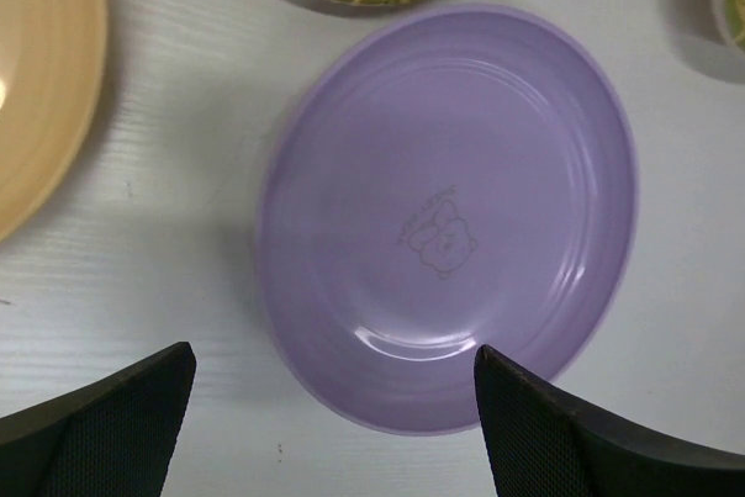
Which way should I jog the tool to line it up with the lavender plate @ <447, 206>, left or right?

I'd say right.

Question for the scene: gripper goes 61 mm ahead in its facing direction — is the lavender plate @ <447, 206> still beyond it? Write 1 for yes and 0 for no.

1

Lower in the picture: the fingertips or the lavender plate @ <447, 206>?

In the picture, the fingertips appear lower than the lavender plate @ <447, 206>.

